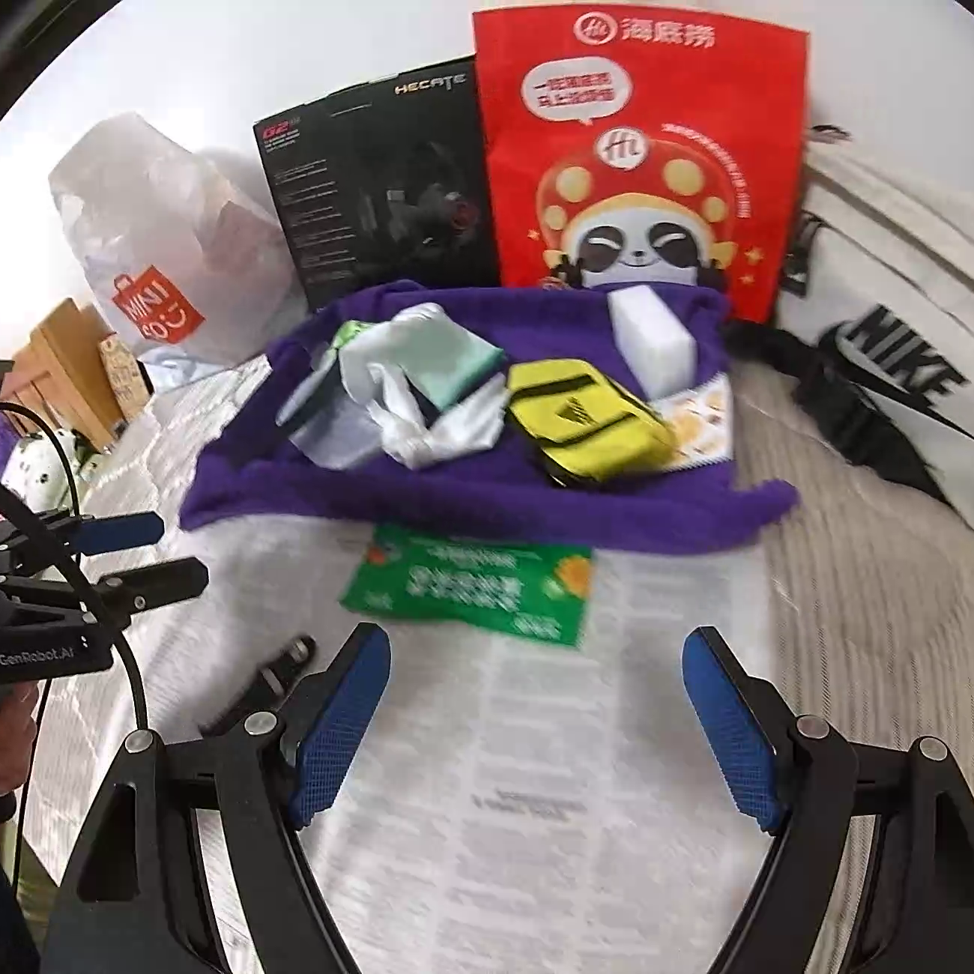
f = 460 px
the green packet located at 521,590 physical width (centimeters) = 4.3
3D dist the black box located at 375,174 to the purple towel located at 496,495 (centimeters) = 29.7
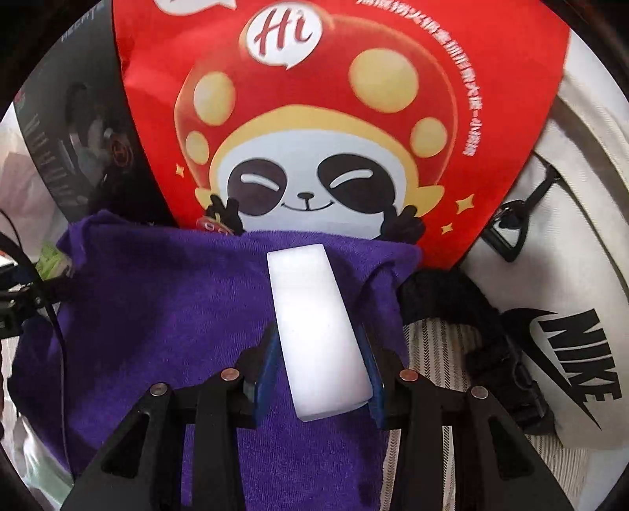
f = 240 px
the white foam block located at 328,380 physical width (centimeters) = 2.7
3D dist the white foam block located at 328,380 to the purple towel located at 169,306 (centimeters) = 13.9
